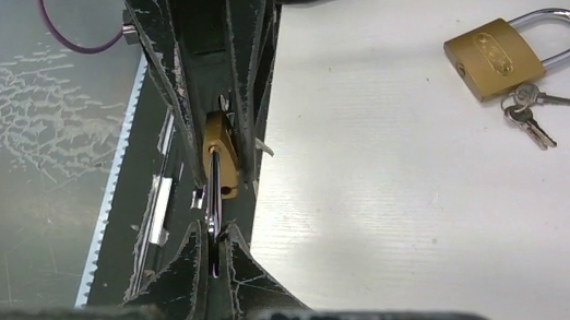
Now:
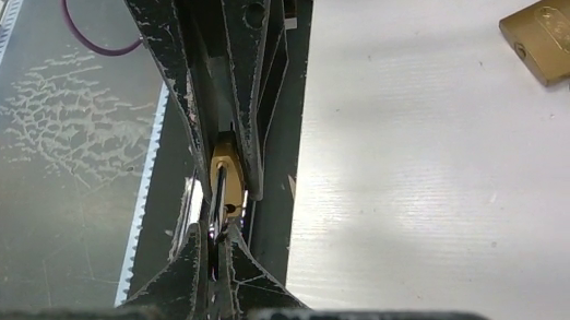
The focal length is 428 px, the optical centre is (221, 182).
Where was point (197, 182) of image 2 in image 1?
[164, 180]
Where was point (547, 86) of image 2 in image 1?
[482, 102]
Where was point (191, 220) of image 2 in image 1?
[157, 215]
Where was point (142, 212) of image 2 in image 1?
[109, 207]
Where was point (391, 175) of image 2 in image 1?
[346, 177]
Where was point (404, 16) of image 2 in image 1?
[362, 34]
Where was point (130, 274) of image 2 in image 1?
[94, 267]
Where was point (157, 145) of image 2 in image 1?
[126, 143]
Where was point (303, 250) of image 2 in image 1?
[263, 245]
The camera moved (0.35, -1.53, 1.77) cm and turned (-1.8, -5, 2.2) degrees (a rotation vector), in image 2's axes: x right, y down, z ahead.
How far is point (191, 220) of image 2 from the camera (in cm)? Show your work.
Same point in image 1: (157, 215)
Lens distortion: small
With the camera's turn undone = (157, 215) rotated by (1.8, 5, -2.2) degrees = (196, 203)
Disparity in y = 203 − 220 = -17 px
Pixels from centre = 203 − 182 = 21 px
Depth = (focal length × move down − pixels from centre × move ahead) ÷ disparity = (428 × (-1.53) − 21 × 1.77) ÷ (-17) = (-654.84 − 37.17) ÷ (-17) = -692.01 ÷ (-17) = 40.7 cm
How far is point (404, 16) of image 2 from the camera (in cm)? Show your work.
Same point in image 1: (362, 34)
Lens distortion: small
With the camera's turn undone = (362, 34) rotated by (1.8, 5, -2.2) degrees = (400, 7)
Disparity in y = 7 − 16 = -9 px, too small to triangulate
Depth by eye ≈ 39.1 cm
